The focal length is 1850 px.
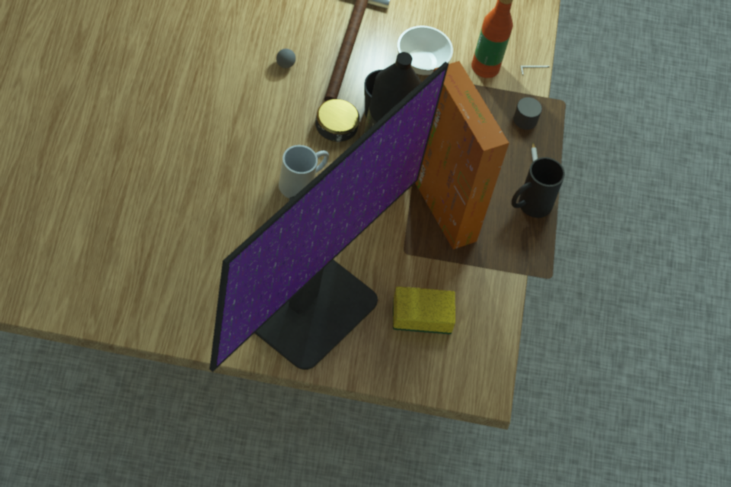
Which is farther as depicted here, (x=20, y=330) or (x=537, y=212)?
(x=537, y=212)

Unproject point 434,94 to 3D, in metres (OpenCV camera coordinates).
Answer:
(0.119, -0.256, 3.183)

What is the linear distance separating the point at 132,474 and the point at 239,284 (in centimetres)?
99.4

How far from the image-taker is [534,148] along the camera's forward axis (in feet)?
12.022

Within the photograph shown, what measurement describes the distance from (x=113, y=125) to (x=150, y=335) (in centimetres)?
47.3

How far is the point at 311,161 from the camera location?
3516 millimetres

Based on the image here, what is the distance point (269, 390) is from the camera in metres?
3.984

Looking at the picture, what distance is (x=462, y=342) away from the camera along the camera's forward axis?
3.410m

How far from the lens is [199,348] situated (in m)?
3.330

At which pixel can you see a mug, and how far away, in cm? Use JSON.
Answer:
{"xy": [299, 169], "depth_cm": 355.8}

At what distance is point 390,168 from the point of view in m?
3.243

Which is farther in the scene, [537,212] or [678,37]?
[678,37]

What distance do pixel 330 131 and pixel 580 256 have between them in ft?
3.031

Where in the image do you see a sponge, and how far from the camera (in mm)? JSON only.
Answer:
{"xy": [423, 310], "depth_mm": 3388}

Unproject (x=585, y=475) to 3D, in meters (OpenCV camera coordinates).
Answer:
(0.473, 0.500, 3.971)

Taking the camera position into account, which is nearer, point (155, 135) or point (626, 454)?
point (155, 135)

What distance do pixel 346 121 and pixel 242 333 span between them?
626mm

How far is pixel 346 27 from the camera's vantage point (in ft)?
12.414

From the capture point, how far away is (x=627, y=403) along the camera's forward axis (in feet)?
13.394
